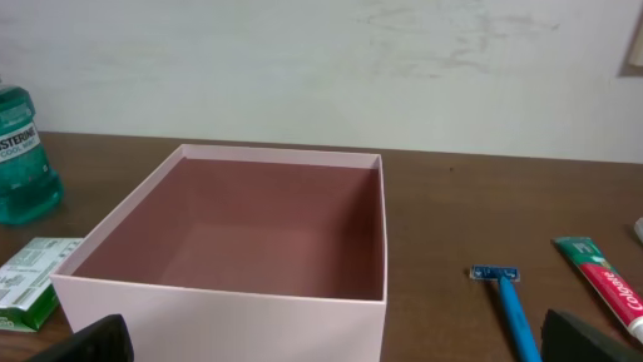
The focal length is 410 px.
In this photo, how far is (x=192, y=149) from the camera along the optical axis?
394 mm

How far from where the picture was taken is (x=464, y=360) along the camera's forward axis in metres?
0.289

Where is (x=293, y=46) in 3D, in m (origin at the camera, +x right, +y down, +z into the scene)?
(-0.039, -0.188, 0.575)

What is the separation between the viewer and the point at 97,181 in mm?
528

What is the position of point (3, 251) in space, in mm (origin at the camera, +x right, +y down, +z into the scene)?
(-313, 69, 399)

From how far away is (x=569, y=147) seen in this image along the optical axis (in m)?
0.596

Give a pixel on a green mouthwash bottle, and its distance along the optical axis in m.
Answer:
(0, 139), 0.403 m

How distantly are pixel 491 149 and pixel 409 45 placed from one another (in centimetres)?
20.3

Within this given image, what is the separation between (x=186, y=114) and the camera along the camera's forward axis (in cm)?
64.2

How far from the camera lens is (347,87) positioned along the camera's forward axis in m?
0.592

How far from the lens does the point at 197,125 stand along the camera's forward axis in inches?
25.56

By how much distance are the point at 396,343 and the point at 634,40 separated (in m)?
0.511

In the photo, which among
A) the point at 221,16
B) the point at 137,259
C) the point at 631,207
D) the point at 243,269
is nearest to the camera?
the point at 137,259

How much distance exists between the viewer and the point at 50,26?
1.967 ft

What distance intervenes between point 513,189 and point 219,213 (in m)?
0.365

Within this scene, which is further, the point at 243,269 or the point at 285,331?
the point at 243,269

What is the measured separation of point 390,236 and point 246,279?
0.156 metres

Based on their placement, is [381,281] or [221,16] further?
[221,16]
